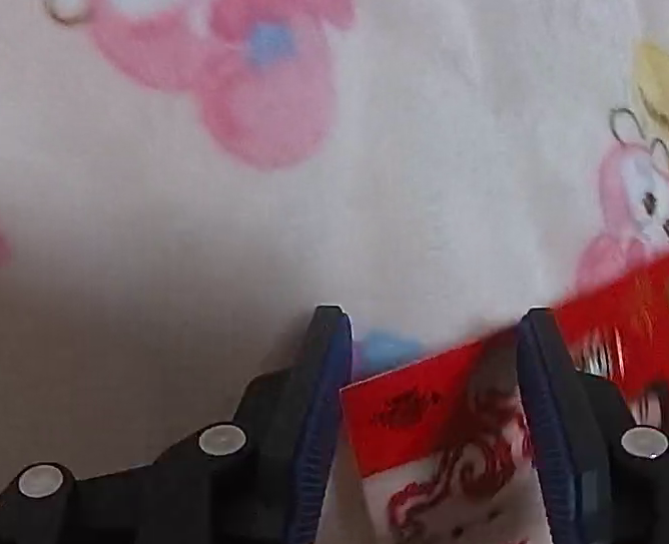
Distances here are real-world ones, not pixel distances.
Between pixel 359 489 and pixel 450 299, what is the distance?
4.8 cm

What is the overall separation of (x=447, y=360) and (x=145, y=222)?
72 mm

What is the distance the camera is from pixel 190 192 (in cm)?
11.7

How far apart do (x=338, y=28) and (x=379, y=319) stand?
64 mm

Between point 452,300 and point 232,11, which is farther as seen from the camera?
point 452,300

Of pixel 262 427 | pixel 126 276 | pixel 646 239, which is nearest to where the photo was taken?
pixel 262 427

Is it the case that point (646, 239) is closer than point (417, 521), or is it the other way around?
point (417, 521)

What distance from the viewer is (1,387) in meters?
0.103

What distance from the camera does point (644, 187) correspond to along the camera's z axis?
0.165 metres

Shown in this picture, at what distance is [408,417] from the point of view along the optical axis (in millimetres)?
134

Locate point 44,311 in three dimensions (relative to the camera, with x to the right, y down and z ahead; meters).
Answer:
(-0.054, 0.009, 0.107)

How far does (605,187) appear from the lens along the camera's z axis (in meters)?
0.159

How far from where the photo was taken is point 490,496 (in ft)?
0.461

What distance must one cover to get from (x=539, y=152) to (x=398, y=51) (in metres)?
0.047

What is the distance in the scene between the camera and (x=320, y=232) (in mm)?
128

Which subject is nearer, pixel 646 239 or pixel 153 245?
pixel 153 245

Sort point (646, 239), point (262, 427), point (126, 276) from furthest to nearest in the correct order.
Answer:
point (646, 239) > point (126, 276) > point (262, 427)

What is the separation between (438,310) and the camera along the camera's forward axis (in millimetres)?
138

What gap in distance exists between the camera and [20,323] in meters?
0.105

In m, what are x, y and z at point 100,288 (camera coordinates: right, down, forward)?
(-0.044, 0.004, 0.111)

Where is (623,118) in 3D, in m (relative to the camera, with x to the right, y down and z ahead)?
(0.085, -0.044, 0.163)

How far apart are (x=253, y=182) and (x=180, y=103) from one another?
2.2 cm

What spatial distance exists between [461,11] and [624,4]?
6.6 centimetres
